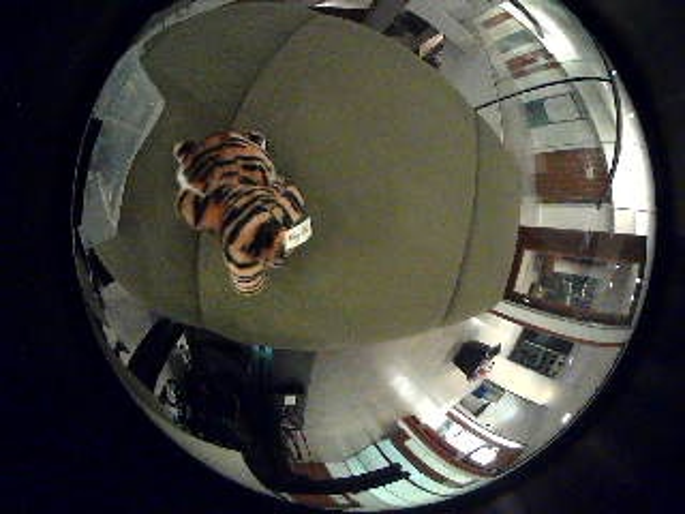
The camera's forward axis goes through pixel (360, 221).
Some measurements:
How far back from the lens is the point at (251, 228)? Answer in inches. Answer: 4.2 in or so.
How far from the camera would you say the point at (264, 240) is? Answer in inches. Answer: It's roughly 4.4 in from the lens.
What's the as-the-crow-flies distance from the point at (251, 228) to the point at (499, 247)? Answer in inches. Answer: Around 29.5 in, point to point.
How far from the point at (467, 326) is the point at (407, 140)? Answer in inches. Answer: Estimated: 76.4 in.
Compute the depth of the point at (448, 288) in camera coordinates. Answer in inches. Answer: Depth: 14.5 in.
